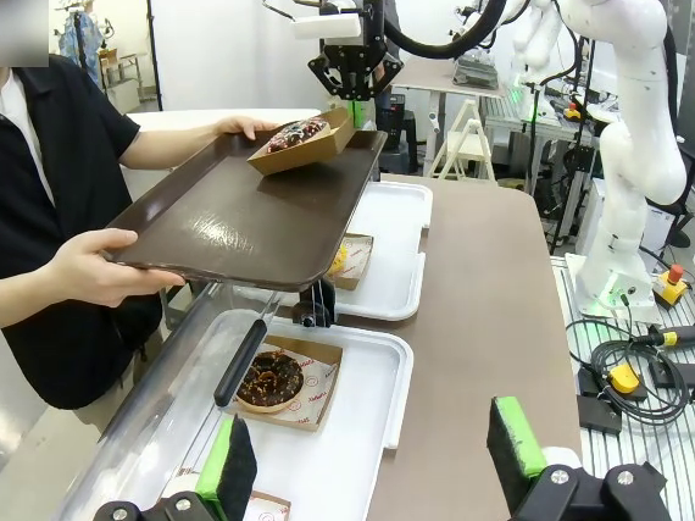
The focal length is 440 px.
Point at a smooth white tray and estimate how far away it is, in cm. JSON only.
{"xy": [393, 212], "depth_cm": 92.5}
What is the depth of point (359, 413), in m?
0.543
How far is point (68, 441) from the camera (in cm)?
146.0
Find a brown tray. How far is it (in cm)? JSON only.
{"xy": [218, 221], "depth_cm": 50.9}
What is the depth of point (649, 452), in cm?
60.0
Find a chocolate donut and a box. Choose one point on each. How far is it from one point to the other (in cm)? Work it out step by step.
Chocolate donut: at (273, 382), depth ≈ 55.4 cm
Box: at (324, 148), depth ≈ 55.6 cm
Difference in the image plane ≈ 30.9 cm
Depth difference = 55.6 − 55.4 = 0.2 cm
Total distance = √(difference in the image plane² + depth difference²) = √(30.9² + 0.2²) = 30.9 cm
